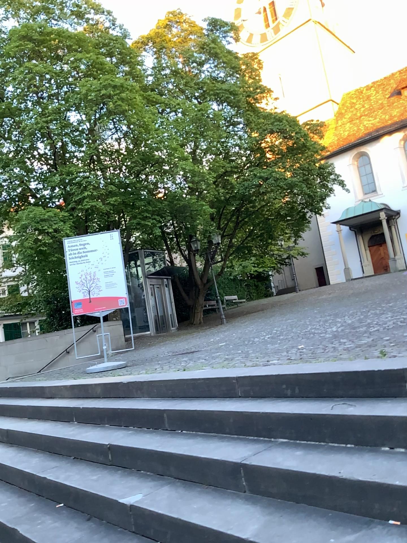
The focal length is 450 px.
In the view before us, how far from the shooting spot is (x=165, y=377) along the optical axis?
12.3ft

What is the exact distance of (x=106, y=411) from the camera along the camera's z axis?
12.5ft

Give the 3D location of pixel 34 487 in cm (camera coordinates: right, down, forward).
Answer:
(-119, 157, 318)

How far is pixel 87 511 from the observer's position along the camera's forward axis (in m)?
2.69

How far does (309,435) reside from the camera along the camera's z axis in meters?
2.26

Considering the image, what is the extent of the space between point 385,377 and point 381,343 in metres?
1.53

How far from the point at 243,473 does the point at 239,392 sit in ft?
2.78

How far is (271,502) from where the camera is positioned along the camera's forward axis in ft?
6.45

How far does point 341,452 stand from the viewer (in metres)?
2.02

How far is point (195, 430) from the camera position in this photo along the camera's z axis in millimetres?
2865

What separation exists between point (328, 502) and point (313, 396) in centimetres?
74

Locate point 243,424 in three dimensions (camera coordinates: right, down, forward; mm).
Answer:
(239, 917, 2600)

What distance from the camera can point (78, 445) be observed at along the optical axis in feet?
11.3

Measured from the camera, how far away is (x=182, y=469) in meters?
2.51

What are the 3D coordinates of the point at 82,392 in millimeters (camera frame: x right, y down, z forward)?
(-1167, 1234, 4375)
